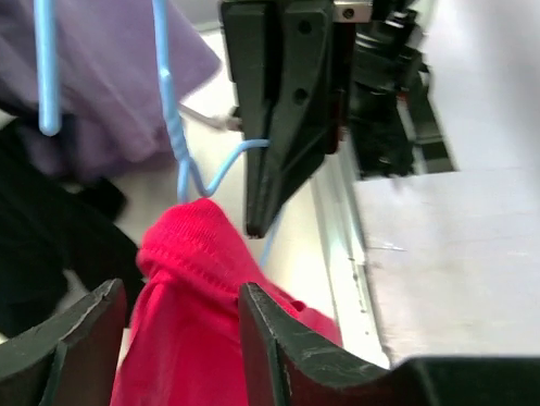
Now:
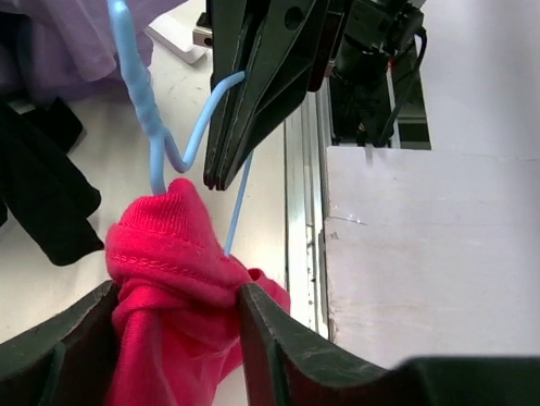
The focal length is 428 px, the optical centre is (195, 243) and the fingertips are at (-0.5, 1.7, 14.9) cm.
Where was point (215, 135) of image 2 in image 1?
[251, 194]
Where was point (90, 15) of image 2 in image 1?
[131, 109]
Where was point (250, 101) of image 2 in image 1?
[276, 163]
